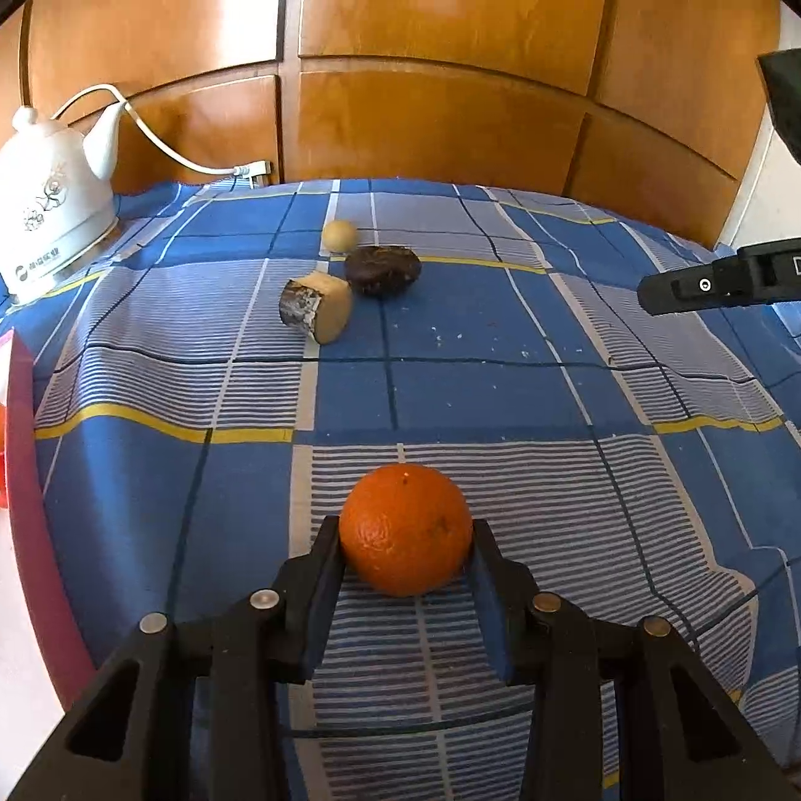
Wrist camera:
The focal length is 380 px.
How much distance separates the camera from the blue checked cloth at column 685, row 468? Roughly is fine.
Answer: 16 cm.
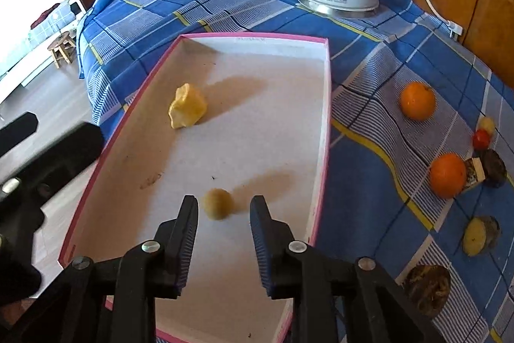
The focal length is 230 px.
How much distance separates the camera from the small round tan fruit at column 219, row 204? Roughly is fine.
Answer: 16 cm.
